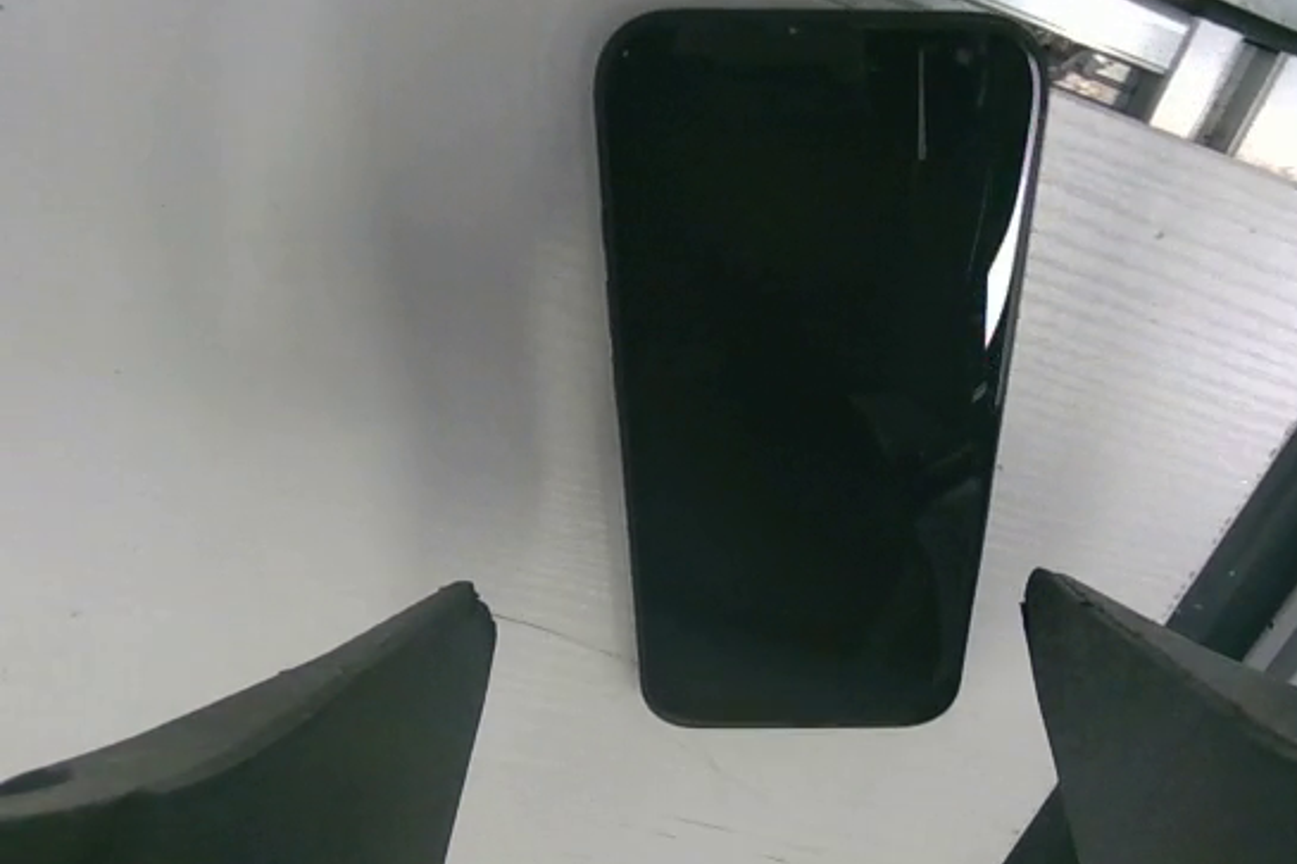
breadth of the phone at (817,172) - 70 mm.
